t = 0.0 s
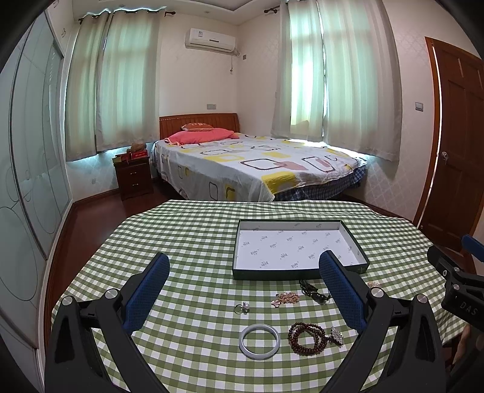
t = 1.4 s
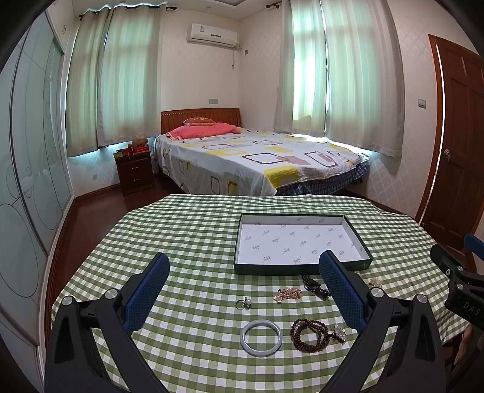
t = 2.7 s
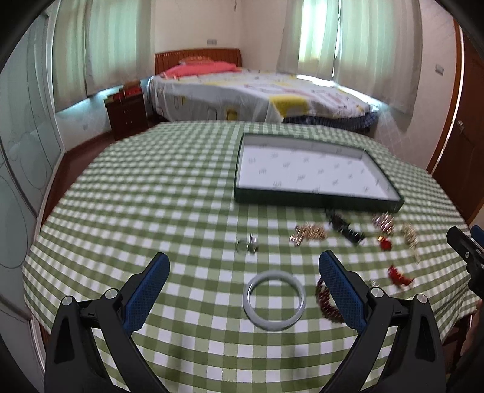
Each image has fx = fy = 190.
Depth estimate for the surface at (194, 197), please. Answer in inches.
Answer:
about 11.9 in
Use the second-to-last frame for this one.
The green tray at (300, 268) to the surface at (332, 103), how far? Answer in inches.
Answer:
about 75.7 in
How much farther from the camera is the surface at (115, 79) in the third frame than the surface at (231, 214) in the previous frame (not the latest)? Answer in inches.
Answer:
32.4 in
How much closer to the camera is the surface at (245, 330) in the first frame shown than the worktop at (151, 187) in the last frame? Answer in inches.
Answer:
2.0 in
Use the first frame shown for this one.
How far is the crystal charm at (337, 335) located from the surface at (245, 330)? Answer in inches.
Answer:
about 6.5 in
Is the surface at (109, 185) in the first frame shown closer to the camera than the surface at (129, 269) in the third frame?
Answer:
nope
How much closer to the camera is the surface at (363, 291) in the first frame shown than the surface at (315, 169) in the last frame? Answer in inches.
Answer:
12.1 in
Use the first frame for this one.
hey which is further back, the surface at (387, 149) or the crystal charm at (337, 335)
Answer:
the surface at (387, 149)
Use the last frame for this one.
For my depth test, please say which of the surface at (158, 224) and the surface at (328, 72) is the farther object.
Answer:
the surface at (328, 72)
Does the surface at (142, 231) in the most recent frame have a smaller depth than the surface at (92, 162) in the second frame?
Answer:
yep
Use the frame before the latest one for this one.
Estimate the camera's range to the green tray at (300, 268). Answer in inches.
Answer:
about 14.2 in
